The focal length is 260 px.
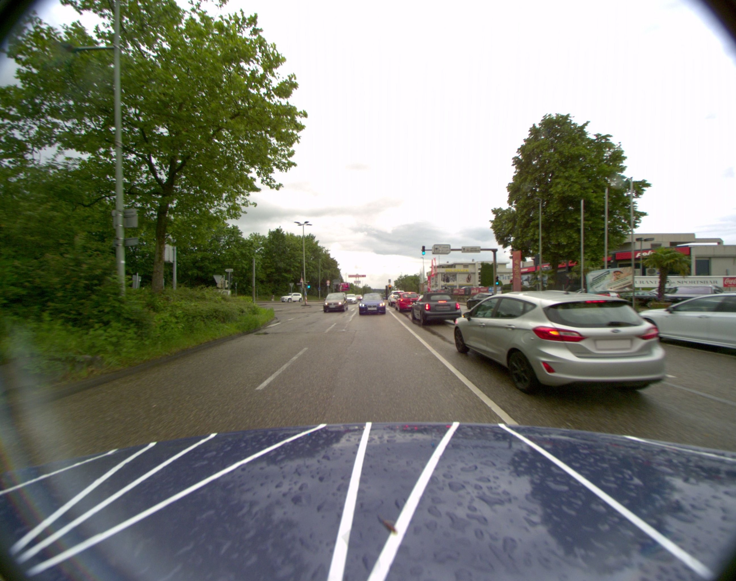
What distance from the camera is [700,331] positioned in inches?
249

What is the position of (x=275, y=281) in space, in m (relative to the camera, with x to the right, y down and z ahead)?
(-20.27, -2.52, 55.56)

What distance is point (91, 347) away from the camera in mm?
5252

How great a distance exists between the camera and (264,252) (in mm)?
52156

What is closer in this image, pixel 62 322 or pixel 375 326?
pixel 62 322

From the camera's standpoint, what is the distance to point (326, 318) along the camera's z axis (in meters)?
16.8

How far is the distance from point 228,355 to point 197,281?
4343cm

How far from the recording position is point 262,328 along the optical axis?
1256 cm

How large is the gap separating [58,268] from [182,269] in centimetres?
4079

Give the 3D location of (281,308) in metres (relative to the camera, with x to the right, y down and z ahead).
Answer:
(-9.58, 1.62, 28.09)

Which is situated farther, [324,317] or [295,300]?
[295,300]

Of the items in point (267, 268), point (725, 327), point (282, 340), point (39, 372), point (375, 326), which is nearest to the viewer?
point (39, 372)

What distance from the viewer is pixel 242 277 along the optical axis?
45.7m

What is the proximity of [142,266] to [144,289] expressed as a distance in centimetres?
3347

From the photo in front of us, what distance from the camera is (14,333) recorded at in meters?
4.78

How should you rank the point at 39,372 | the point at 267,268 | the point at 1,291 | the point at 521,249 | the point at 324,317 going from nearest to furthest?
the point at 39,372
the point at 1,291
the point at 324,317
the point at 521,249
the point at 267,268

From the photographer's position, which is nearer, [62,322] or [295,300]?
[62,322]

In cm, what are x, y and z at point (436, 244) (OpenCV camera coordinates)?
(618, -448, 2396)

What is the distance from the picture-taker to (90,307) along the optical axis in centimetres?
567

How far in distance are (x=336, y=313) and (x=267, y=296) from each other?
3726cm

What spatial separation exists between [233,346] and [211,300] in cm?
351

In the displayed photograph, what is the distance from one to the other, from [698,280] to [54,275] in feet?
135

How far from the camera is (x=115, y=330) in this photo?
595 centimetres
